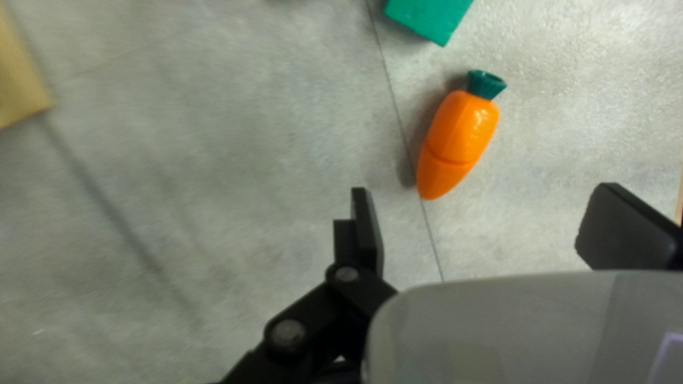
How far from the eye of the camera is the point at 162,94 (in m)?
0.24

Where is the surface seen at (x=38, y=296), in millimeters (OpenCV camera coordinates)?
(-261, 88, 332)

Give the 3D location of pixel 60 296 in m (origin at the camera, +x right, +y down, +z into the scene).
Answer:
(-0.241, 0.088, 0.331)

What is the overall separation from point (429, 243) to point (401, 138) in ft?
0.28

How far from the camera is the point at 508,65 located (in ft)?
0.72

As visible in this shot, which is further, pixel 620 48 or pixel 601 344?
pixel 620 48

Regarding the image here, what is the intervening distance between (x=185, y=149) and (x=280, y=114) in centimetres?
7.1

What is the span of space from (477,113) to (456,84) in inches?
1.25

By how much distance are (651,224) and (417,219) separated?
161 mm

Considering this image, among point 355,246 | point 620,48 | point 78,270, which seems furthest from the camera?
point 78,270

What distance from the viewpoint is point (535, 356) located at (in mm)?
66

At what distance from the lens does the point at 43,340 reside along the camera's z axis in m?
0.36

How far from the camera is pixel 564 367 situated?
2.53 inches

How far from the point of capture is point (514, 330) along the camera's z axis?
2.80 inches

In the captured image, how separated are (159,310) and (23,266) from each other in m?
0.11

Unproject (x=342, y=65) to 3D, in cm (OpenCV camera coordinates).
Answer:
(0.2, -7.6, 22.6)

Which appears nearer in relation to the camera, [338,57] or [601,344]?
[601,344]

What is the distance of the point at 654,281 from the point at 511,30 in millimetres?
173

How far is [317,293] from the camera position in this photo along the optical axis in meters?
0.11

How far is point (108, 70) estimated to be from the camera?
0.23m

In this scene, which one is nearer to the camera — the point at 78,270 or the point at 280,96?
the point at 280,96

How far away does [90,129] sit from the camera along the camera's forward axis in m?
0.25

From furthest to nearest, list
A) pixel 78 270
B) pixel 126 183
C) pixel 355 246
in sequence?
pixel 78 270 > pixel 126 183 > pixel 355 246
